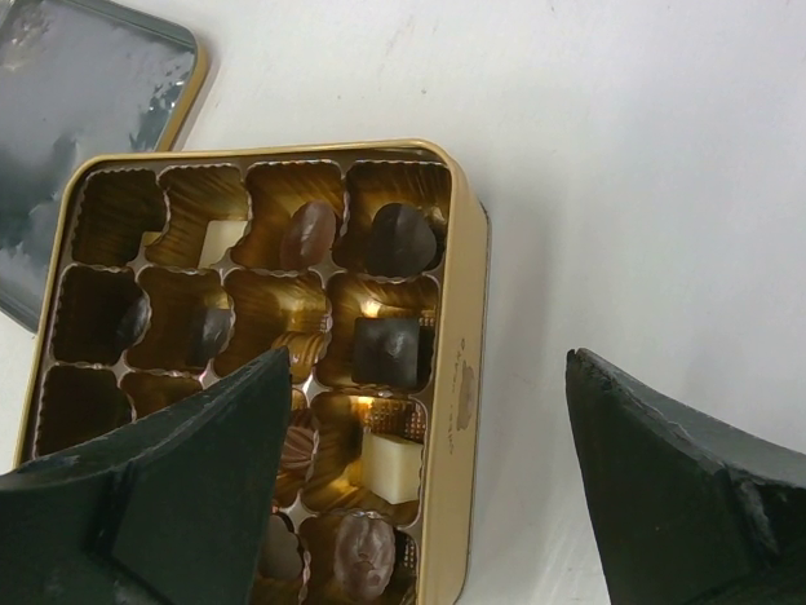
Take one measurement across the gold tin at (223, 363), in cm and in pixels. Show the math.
Real span ~ 18.7 cm
Endpoints: (36, 351), (478, 380)
Span in the image = sqrt((478 - 36)**2 + (380 - 351)**2) = 443 px
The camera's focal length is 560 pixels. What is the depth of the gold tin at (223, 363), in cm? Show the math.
Distance from the camera = focal length * real span / span in the image = 560 * 18.7 / 443 = 23.6 cm
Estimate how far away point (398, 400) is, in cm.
21.7
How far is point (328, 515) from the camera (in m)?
0.20
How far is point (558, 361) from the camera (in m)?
0.23
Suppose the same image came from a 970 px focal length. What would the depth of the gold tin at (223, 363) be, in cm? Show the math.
Distance from the camera = focal length * real span / span in the image = 970 * 18.7 / 443 = 40.9 cm
